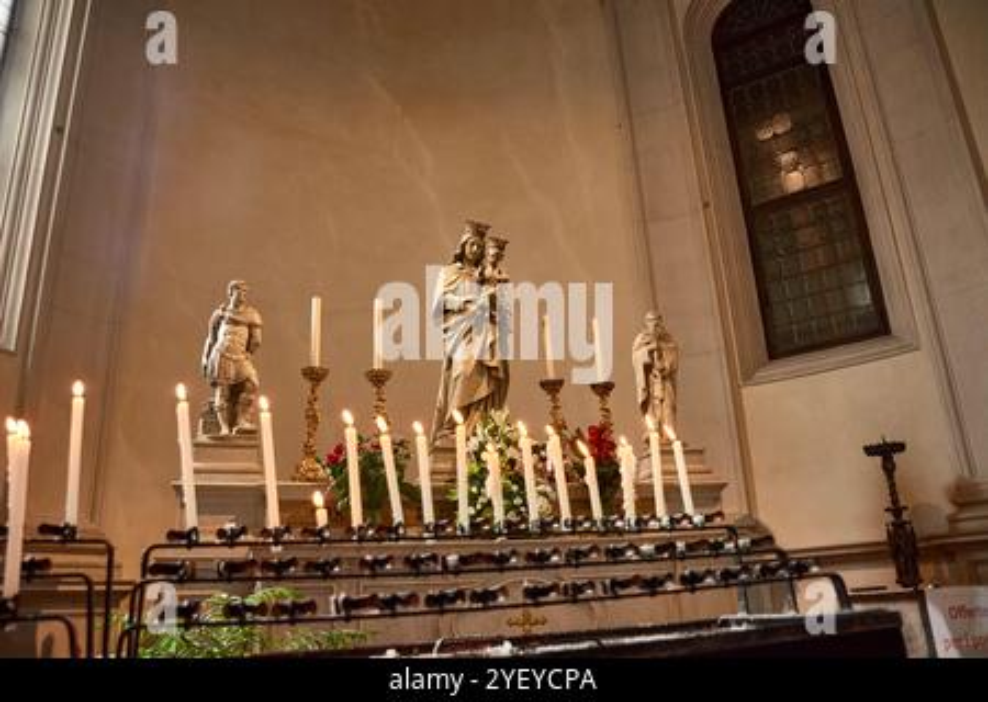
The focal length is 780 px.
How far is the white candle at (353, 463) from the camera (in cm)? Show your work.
Edge pixels: (348, 409), (358, 530)
True size ≈ 40.4 cm
Apparent size = √((358 − 348)² + (530 − 409)²) = 121 px
Distance from the camera = focal length × true size ÷ apparent size = 780 × 40.4 ÷ 121 = 260.4 cm
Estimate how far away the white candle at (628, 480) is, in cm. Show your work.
Edge pixels: (624, 435), (634, 525)
True size ≈ 38.1 cm
Apparent size = √((634 − 624)² + (525 − 435)²) = 91 px
Distance from the camera = focal length × true size ÷ apparent size = 780 × 38.1 ÷ 91 = 326.6 cm
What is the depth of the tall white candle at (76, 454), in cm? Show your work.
Edge pixels: (79, 379), (70, 526)
True size ≈ 39.2 cm
Apparent size = √((79 − 70)² + (526 − 379)²) = 147 px
Distance from the camera = focal length × true size ÷ apparent size = 780 × 39.2 ÷ 147 = 208.0 cm
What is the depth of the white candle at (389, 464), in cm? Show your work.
Edge pixels: (381, 415), (399, 526)
True size ≈ 38.5 cm
Apparent size = √((399 − 381)² + (526 − 415)²) = 112 px
Distance from the camera = focal length × true size ÷ apparent size = 780 × 38.5 ÷ 112 = 268.1 cm
